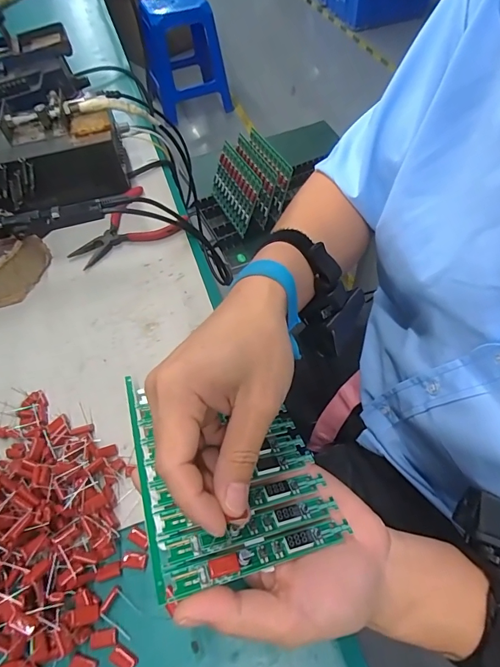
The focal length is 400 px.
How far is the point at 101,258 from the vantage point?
42.7 centimetres

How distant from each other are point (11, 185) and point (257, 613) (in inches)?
17.82

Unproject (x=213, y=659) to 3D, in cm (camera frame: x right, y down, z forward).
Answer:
(-2.2, 19.4, 24.8)

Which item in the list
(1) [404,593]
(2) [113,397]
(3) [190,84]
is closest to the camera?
(1) [404,593]

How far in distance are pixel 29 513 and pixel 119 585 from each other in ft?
0.245

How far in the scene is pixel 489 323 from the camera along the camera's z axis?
0.270 meters

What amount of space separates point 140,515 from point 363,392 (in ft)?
0.905

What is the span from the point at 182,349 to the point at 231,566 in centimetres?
12.0

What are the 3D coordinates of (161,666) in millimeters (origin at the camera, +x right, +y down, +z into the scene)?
(-53, 198, 247)

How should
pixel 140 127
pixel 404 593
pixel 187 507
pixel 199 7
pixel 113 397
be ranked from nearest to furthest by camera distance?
1. pixel 187 507
2. pixel 404 593
3. pixel 113 397
4. pixel 140 127
5. pixel 199 7

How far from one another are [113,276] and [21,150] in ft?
0.550

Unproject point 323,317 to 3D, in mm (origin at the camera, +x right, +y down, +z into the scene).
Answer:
(58, -13, 315)

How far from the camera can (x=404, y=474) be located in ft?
1.477

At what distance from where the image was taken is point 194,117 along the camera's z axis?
1849 millimetres

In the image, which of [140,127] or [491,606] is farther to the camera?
[140,127]

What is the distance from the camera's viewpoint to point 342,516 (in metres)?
0.257

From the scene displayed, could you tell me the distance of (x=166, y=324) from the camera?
0.383 metres

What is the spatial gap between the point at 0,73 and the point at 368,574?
2.067 feet

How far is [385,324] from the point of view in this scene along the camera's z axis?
443 millimetres

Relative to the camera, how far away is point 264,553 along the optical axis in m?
0.231

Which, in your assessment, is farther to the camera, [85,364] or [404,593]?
[85,364]

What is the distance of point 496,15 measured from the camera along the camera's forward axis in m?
0.213

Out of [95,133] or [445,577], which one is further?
[95,133]
